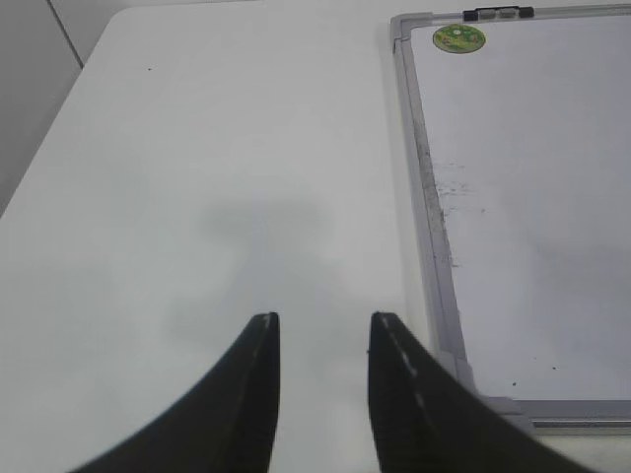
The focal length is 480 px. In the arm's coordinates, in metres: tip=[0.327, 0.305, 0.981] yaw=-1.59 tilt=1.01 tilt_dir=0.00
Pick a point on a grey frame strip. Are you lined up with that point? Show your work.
Grey frame strip: at (564, 418)
Where the gripper would land if lowered straight down: below the image
Gap right in the image ≈ 0.138 m
Gap up in the image ≈ 0.037 m
Image right, in the arm's axes = (cos(yaw), sin(yaw)) = (cos(-1.59), sin(-1.59)) = (-0.019, -1.000)
Image up, in the arm's axes = (-sin(yaw), cos(yaw)) = (1.000, -0.019)
Move = gap right * image right + gap up * image up = 0.138 * (-0.019, -1.000) + 0.037 * (1.000, -0.019) = (0.034, -0.139) m
New position = tip + move = (0.327, 0.305) + (0.034, -0.139) = (0.361, 0.166) m
Distance to move = sqrt(0.034^2 + (-0.139)^2) = 0.143 m
Lined up (within 0.02 m)? 0.143 >= 0.02, so no
